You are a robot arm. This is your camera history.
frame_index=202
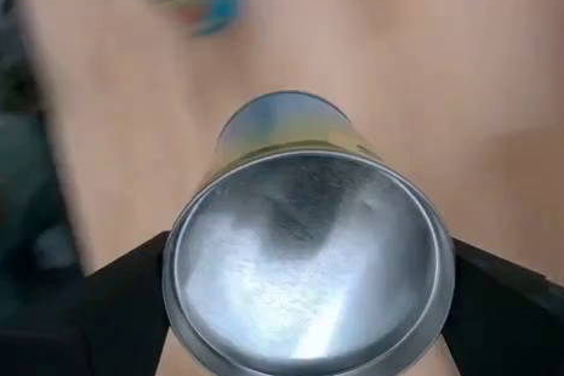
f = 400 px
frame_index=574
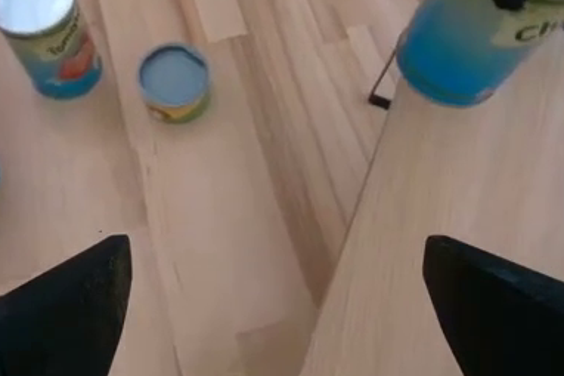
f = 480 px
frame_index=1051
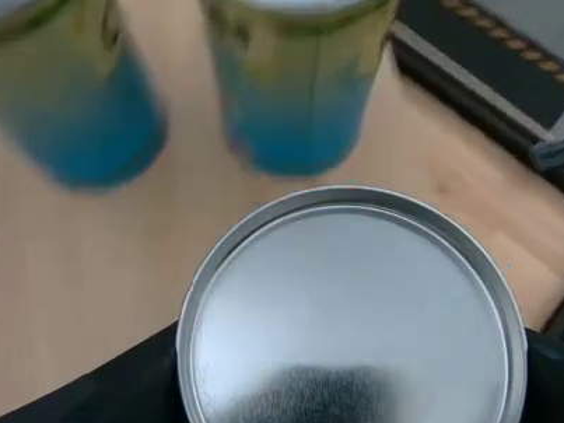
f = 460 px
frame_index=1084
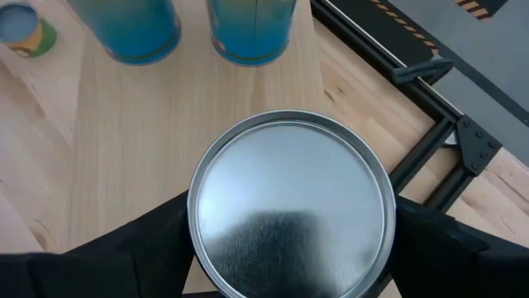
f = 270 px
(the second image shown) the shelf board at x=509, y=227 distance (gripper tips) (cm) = 20
